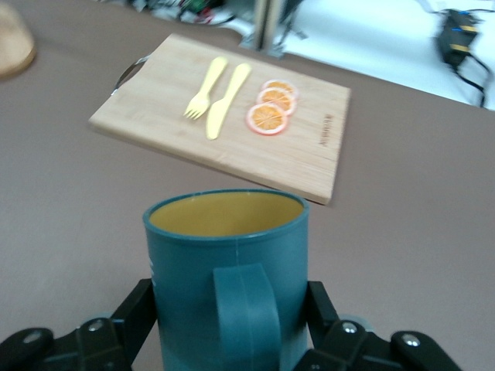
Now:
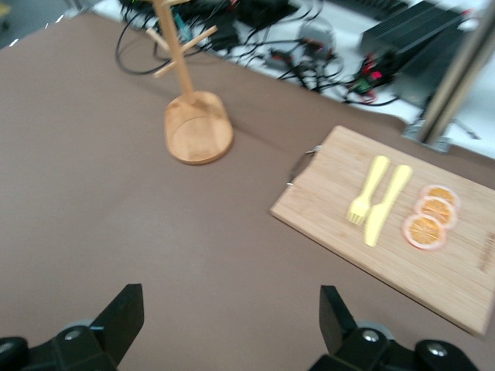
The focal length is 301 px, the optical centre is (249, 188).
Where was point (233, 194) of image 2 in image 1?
[38, 112]
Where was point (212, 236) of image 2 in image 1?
[3, 162]
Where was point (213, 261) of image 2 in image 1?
[5, 190]
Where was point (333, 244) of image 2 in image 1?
[171, 143]
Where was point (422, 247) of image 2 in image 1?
[267, 133]
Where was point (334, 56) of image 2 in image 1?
out of view
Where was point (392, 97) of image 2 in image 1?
[228, 16]
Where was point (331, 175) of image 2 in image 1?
[164, 79]
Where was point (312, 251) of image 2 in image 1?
[148, 158]
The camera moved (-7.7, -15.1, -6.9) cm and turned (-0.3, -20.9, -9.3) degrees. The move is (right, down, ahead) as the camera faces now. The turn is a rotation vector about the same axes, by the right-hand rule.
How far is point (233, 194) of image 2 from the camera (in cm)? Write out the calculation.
Match in image 1: (38, 112)
Lens distortion: small
Corrected for the turn = (38, 112) rotated by (0.3, 20.9, 9.3) degrees = (185, 102)
Parallax in y = 102 - 194 = -92 px
Pixels from centre = 102 - 188 = -86 px
Depth = (focal length * move down - pixels from centre * move ahead) / parallax = (301 * (-15.1) - (-86) * (-6.9)) / (-92) = (-4545.1 - 593.4) / (-92) = -5138.5 / (-92) = 55.9 cm
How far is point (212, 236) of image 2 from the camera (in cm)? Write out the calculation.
Match in image 1: (3, 162)
Lens distortion: small
Corrected for the turn = (3, 162) rotated by (0.3, 20.9, 9.3) degrees = (154, 141)
Parallax in y = 141 - 236 = -95 px
Pixels from centre = 141 - 188 = -47 px
Depth = (focal length * move down - pixels from centre * move ahead) / parallax = (301 * (-15.1) - (-47) * (-6.9)) / (-95) = (-4545.1 - 324.3) / (-95) = -4869.4 / (-95) = 51.3 cm
